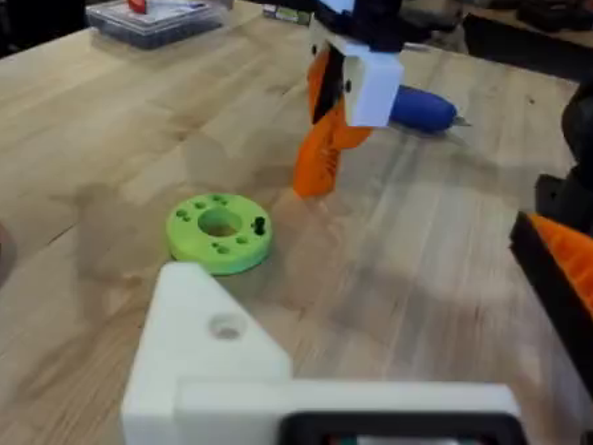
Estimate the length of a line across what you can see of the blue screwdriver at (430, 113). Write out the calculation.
True size ~ 5.1 cm
Endpoints: (424, 133), (437, 94)
Size in the image = sqrt((437 - 424)**2 + (133 - 94)**2) = 41 px
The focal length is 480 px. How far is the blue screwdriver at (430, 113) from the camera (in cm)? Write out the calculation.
Depth = focal length * true size / size in the image = 480 * 5.1 / 41 = 59.7 cm
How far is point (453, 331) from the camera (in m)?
0.37
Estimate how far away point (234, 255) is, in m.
0.38
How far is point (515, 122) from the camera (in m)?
0.69
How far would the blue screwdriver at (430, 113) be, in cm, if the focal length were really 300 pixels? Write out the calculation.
Depth = focal length * true size / size in the image = 300 * 5.1 / 41 = 37.3 cm
